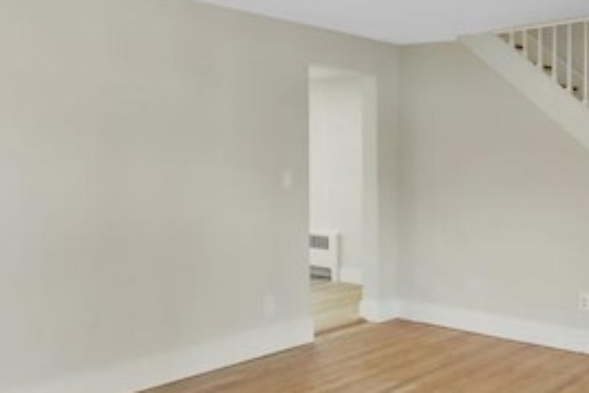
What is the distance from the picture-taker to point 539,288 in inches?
203

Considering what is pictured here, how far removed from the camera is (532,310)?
5.19 metres

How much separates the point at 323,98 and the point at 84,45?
4.50 m

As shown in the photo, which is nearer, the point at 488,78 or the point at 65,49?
the point at 65,49

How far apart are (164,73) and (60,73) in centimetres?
69

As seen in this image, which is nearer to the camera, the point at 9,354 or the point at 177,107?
the point at 9,354

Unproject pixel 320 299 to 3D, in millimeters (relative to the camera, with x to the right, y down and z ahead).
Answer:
(277, 1033, 6814)

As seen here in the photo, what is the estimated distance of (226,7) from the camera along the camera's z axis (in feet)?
14.8

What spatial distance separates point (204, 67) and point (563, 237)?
294cm

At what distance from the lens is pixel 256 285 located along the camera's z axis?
4.81 meters

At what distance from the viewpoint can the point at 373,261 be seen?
232 inches

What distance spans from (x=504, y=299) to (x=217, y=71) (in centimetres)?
289

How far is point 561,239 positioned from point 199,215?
2.72 meters

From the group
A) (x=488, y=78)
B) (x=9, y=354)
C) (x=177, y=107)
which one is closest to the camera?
(x=9, y=354)

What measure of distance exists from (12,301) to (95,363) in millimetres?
642

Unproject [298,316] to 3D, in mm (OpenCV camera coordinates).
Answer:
(39, 906, 5100)

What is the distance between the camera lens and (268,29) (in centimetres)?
481

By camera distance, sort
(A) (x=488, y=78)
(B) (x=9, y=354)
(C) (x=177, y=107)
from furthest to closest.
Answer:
(A) (x=488, y=78) → (C) (x=177, y=107) → (B) (x=9, y=354)

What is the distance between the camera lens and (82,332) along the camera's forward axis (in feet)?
12.6

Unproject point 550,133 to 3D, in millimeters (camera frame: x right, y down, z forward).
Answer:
(1961, -487, 5040)

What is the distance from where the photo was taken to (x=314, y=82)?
25.7ft

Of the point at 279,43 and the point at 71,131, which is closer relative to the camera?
the point at 71,131

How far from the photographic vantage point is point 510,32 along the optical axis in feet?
17.2
